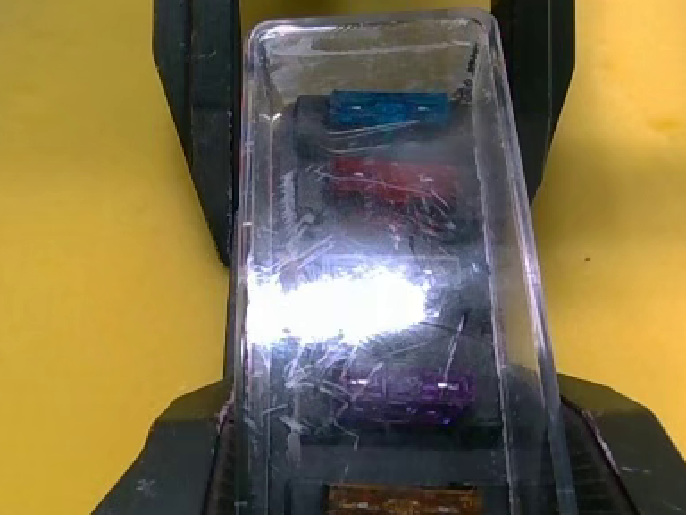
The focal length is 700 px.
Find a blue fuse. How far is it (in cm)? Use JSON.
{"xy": [352, 111], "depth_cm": 11.2}
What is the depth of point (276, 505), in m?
0.086
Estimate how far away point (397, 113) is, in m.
0.112
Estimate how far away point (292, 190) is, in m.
0.106
